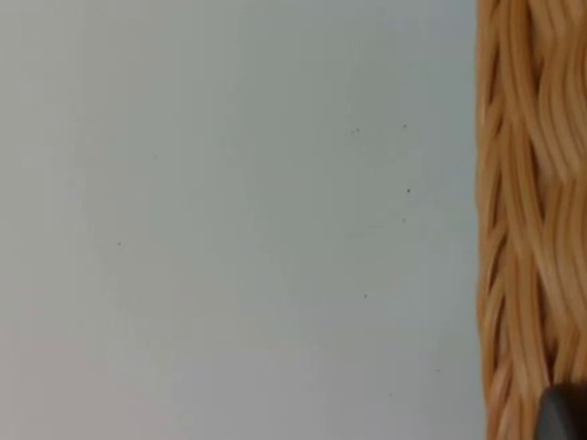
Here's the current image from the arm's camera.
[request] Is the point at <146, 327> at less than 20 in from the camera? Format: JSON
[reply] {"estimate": true}
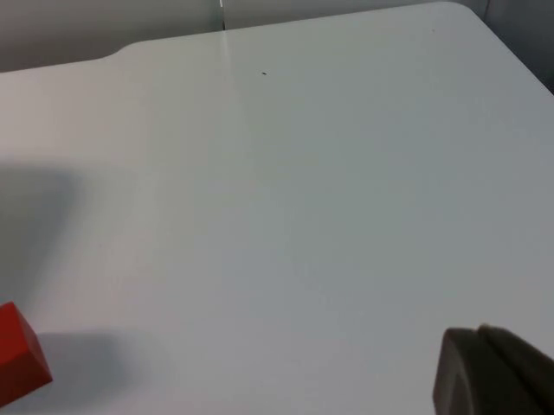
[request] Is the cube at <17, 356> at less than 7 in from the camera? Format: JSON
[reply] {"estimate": false}
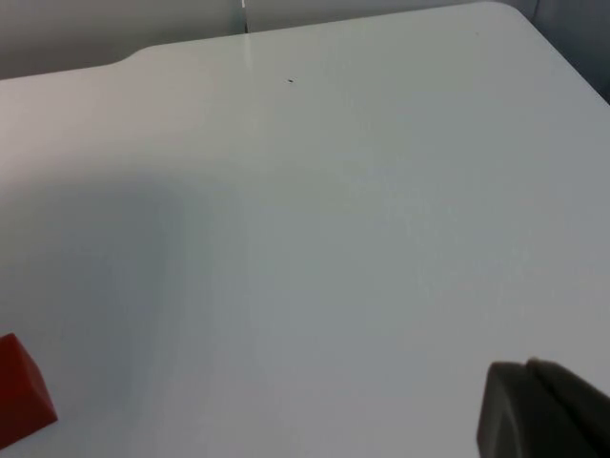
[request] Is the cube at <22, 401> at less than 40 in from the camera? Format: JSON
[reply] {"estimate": true}
